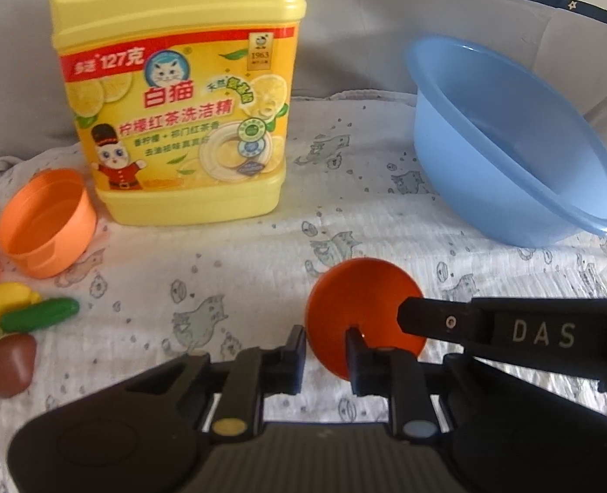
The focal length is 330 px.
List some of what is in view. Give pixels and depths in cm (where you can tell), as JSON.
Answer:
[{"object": "printed cloth", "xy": [234, 281], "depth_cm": 21.1}, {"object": "yellow detergent bottle", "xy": [177, 106], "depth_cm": 16.0}, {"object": "small orange bowl", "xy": [360, 311], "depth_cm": 15.6}, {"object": "blue basin", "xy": [517, 159]}, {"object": "pale orange cup", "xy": [46, 224], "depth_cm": 21.3}]

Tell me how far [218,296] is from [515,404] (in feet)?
0.593

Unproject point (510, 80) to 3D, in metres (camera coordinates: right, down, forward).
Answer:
(0.253, -0.210, 0.303)

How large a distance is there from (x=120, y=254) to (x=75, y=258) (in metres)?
0.039

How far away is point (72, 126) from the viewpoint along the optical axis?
0.289 meters

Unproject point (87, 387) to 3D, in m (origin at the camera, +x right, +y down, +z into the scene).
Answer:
(-0.137, 0.086, 0.155)

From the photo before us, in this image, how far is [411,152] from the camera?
31.4 centimetres

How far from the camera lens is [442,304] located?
0.128 m

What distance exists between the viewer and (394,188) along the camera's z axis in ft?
0.934

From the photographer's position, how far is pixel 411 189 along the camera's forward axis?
0.937ft

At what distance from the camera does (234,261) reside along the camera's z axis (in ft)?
0.720

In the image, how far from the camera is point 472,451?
0.155ft

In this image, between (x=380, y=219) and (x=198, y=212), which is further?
(x=380, y=219)

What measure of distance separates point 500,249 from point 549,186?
0.168 m

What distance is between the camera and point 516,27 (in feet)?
0.848

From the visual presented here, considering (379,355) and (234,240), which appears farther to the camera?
(234,240)

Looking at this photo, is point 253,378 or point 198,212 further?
point 198,212

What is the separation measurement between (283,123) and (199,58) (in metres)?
0.071
